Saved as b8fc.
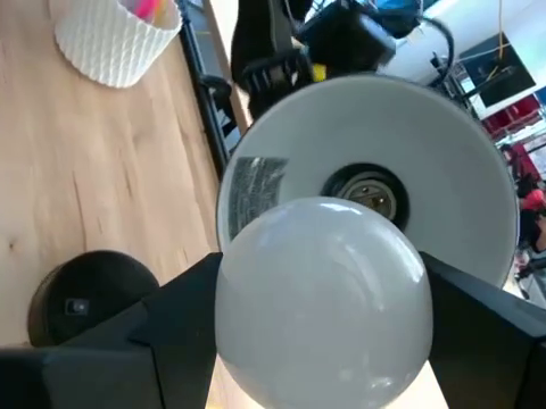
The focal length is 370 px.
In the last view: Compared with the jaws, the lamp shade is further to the right in the image.
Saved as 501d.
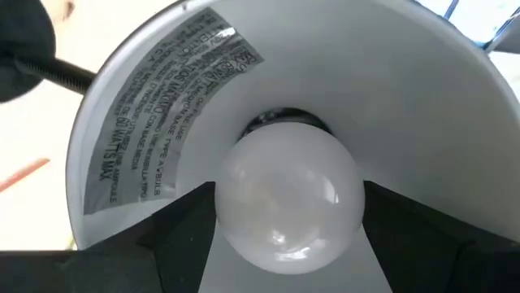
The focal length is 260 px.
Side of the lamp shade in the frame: left.
